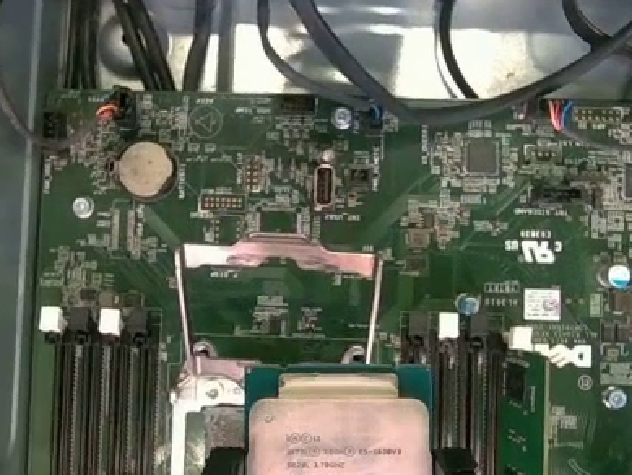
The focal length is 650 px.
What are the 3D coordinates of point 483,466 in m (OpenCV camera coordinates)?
(0.059, 0.080, 0.230)

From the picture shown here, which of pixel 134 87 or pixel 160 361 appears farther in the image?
pixel 134 87

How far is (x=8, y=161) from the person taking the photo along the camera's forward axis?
0.21m

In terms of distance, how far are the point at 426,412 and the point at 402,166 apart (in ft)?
0.35

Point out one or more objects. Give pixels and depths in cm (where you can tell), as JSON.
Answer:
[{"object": "green motherboard", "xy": [470, 233], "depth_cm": 23.6}, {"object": "cpu cover", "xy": [277, 254]}]

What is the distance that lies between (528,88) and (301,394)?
0.456 ft

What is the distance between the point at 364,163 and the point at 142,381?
0.11 metres

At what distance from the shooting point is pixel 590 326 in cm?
23.4

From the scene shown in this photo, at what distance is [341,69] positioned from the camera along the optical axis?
194 mm

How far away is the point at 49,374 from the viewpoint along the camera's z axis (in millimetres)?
231

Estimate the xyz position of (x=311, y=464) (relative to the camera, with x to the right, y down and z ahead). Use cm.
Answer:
(-0.1, 5.3, 15.3)

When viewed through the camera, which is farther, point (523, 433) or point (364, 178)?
point (364, 178)

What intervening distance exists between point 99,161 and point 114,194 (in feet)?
0.04

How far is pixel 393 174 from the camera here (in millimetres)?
237

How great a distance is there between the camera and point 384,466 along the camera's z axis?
151 millimetres

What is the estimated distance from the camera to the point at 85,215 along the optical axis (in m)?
0.23

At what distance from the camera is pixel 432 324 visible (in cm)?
22.7

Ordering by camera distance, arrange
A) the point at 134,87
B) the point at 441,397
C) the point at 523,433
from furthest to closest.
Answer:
the point at 134,87
the point at 441,397
the point at 523,433
